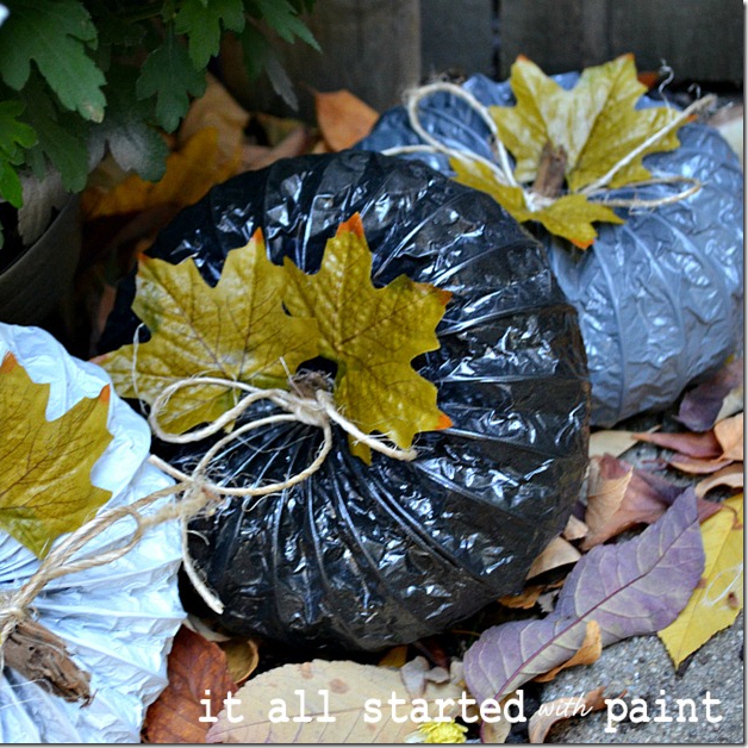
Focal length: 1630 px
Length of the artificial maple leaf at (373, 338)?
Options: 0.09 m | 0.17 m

0.09 m

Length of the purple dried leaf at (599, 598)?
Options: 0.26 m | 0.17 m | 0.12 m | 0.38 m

0.12 m

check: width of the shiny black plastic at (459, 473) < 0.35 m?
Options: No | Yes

Yes

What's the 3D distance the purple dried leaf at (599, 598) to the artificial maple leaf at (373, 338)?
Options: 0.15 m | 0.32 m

0.15 m

